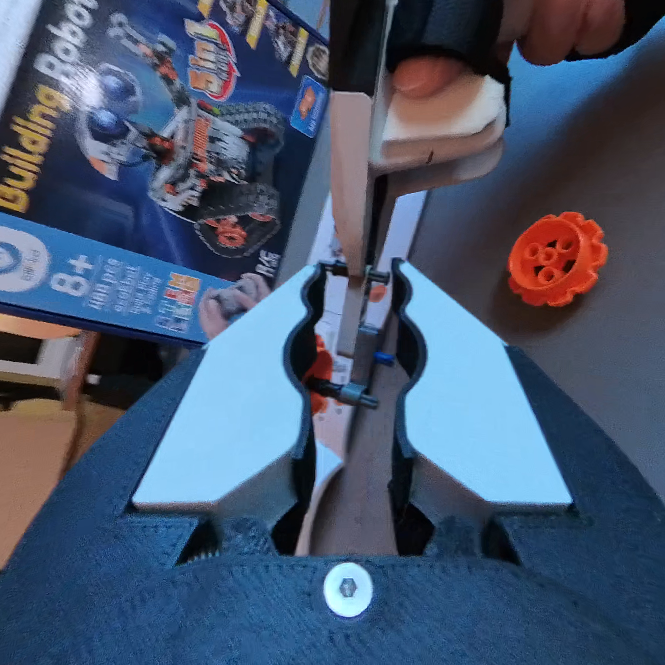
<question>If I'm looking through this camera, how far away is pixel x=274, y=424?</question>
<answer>7.9 cm</answer>
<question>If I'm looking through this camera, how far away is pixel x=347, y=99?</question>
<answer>13.2 cm</answer>
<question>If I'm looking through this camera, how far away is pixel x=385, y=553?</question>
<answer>21.3 cm</answer>
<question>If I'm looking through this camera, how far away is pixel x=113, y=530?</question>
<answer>6.5 cm</answer>
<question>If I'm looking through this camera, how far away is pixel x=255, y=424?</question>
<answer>7.9 cm</answer>
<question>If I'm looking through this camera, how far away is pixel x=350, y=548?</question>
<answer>23.3 cm</answer>
